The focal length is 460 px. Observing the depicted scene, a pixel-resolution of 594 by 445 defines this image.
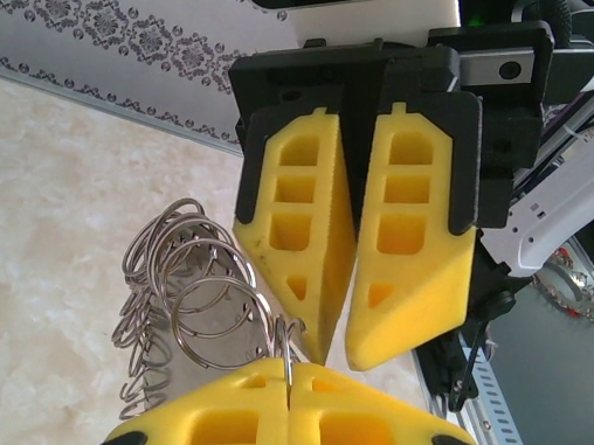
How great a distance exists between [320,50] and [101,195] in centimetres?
41.6

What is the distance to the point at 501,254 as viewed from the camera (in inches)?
18.97

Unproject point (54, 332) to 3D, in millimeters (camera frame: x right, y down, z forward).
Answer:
(-201, 91, 376)

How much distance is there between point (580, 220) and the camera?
0.44 m

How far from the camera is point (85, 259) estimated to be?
0.43m

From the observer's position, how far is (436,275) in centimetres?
10.3

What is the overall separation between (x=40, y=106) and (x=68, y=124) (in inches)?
1.57

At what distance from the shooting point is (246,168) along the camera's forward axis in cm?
12.8

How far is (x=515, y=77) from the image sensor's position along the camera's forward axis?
0.14 metres

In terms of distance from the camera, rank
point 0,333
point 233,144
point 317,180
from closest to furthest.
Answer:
point 317,180
point 0,333
point 233,144

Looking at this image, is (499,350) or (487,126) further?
(499,350)

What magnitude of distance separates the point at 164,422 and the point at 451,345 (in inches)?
21.96

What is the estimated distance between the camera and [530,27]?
13.5 cm

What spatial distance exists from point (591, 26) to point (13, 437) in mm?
429

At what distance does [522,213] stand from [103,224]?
0.43 metres

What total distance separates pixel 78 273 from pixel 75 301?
30 millimetres

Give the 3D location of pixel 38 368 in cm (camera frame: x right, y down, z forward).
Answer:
(-20.2, 11.4, 35.1)

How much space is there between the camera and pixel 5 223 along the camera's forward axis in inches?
16.49

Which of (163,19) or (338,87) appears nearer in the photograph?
(338,87)

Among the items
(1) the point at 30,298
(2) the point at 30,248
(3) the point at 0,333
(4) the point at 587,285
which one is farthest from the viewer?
(4) the point at 587,285

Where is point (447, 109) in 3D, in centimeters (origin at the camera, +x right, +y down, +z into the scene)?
(3.9, -2.9, 12.0)

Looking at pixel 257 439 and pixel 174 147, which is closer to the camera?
pixel 257 439

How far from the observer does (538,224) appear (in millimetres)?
458
